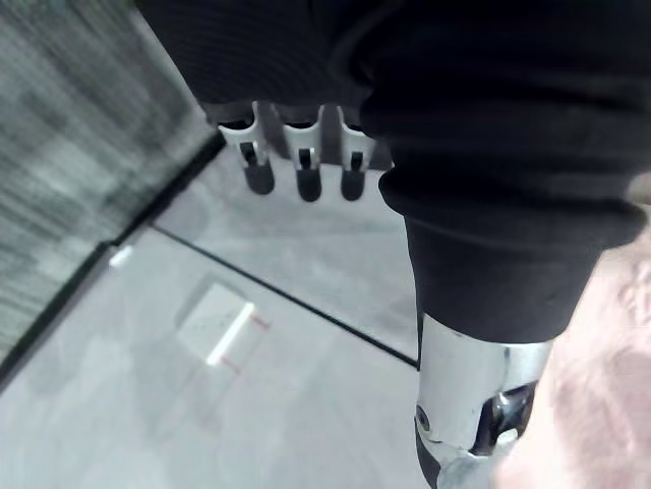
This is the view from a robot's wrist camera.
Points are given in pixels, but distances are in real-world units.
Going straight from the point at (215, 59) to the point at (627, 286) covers 24.9 centimetres.
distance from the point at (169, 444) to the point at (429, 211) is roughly 39.3 centimetres
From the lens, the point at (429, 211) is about 5.7 centimetres away.
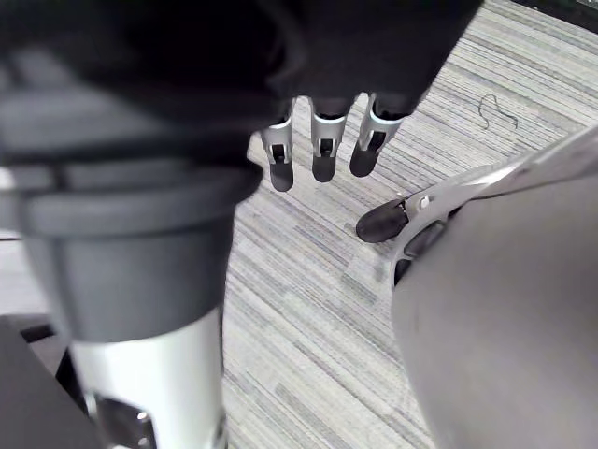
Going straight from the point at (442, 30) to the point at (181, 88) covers 5.7 centimetres.
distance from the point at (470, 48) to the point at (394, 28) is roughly 68.8 centimetres
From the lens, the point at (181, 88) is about 4.6 centimetres away.
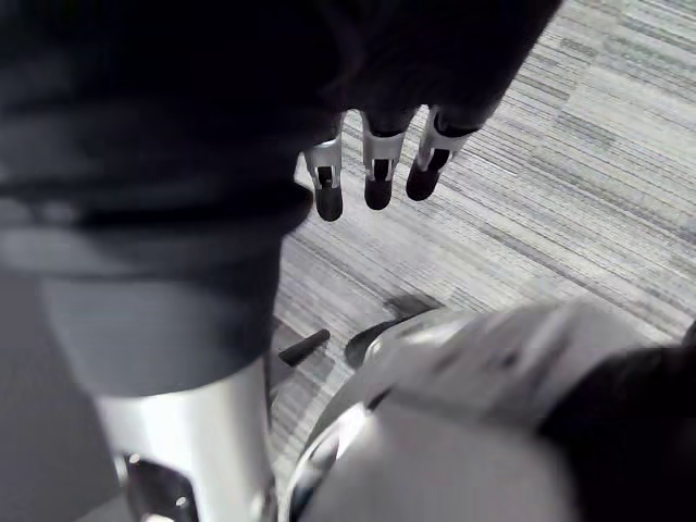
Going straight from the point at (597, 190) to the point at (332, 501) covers 61.0 centimetres.
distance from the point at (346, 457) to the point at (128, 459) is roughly 7.8 centimetres
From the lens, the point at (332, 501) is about 10.8 centimetres away.
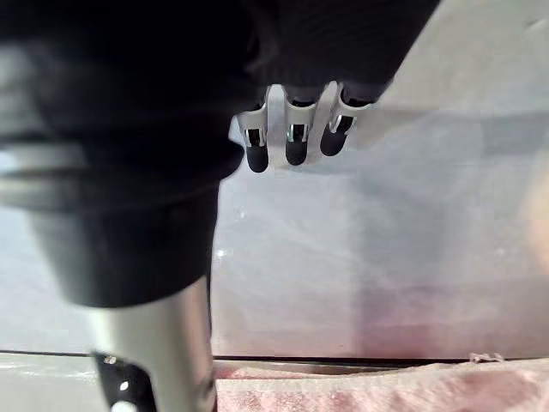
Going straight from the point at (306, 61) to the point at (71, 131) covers 5.3 centimetres.
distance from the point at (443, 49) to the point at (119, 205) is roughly 16.2 centimetres
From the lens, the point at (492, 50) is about 12.6 centimetres away.
